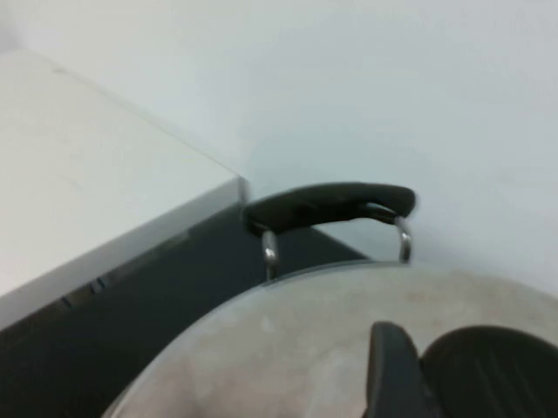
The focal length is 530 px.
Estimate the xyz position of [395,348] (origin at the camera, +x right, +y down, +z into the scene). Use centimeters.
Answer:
(2.2, 2.4, 10.1)

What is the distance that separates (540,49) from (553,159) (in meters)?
0.062

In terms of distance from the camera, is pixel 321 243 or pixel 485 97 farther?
pixel 321 243

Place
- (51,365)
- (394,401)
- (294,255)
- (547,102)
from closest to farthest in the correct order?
(394,401), (547,102), (51,365), (294,255)

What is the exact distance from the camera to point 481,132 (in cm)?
32.3

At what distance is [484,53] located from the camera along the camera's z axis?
0.299 metres

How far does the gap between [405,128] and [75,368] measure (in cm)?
27.5

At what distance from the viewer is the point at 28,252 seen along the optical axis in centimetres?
45.0

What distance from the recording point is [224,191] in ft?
1.712

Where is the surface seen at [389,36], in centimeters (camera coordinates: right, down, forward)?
(7.1, -11.7, 33.8)

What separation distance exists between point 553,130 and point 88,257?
0.349 meters

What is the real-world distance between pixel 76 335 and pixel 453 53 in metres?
0.312

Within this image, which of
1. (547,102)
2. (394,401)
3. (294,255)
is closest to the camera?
(394,401)

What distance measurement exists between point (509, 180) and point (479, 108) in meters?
0.048

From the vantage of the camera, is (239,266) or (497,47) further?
(239,266)

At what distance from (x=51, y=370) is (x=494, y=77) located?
0.332 meters

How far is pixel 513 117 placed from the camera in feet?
1.000

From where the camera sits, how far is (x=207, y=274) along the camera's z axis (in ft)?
1.388

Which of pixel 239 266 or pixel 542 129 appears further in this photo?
pixel 239 266

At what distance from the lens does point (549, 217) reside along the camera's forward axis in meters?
0.317

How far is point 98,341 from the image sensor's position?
14.68 inches

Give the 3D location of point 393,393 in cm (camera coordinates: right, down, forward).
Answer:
(1.9, 2.8, 8.6)

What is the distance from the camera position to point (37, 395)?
33.9 centimetres
